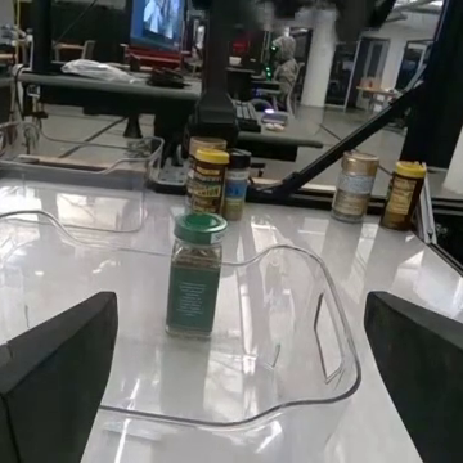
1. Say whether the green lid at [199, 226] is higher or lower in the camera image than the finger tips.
higher
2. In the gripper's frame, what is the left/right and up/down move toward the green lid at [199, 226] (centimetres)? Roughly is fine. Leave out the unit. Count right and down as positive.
(-2, 6)
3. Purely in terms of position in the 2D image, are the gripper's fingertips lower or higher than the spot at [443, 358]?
higher
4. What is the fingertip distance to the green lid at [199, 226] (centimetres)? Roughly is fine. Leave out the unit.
24
